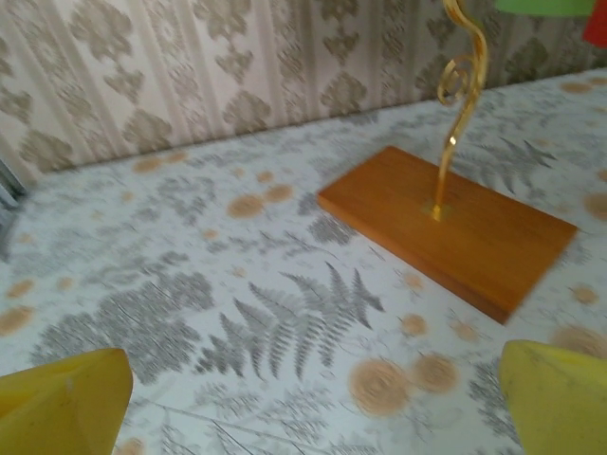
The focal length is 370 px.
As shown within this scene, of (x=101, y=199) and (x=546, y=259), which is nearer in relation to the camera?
(x=546, y=259)

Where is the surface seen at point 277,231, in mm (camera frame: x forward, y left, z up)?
(380, 30, -4)

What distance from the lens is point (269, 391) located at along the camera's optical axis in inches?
10.39

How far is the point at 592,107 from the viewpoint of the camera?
1.593ft

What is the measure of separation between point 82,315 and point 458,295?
0.329 meters

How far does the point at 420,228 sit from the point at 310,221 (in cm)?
11.2

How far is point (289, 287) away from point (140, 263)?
15.8cm

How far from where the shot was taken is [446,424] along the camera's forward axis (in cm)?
23.6

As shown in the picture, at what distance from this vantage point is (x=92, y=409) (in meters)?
0.080

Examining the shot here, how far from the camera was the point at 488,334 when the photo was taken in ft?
0.908

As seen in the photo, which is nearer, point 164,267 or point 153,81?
point 164,267

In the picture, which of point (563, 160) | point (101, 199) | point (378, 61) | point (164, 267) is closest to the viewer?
point (164, 267)

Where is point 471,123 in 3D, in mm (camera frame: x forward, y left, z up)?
(489, -220, 139)

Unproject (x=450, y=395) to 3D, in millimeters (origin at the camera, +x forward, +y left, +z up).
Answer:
(249, -97, -114)

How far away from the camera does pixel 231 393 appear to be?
266 millimetres

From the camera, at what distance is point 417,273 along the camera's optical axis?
324mm

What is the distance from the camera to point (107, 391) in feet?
0.283

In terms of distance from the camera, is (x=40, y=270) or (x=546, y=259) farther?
(x=40, y=270)

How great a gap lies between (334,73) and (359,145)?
11.6cm

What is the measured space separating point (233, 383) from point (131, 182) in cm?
31.9

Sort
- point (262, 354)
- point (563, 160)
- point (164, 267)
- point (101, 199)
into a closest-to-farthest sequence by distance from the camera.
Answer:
point (262, 354) → point (164, 267) → point (563, 160) → point (101, 199)

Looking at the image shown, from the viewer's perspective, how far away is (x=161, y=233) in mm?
397

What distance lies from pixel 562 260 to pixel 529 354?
0.957 feet
